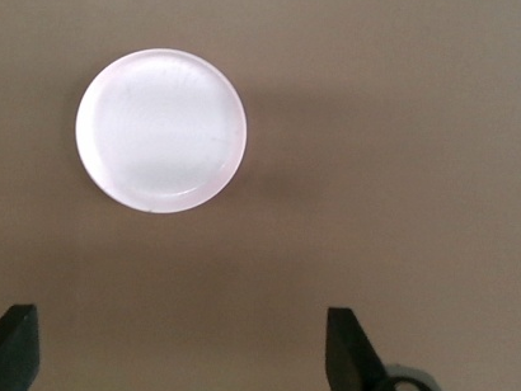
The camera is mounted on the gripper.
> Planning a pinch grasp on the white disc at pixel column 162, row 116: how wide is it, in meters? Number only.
0.185
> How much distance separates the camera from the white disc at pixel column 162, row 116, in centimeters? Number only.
54.9
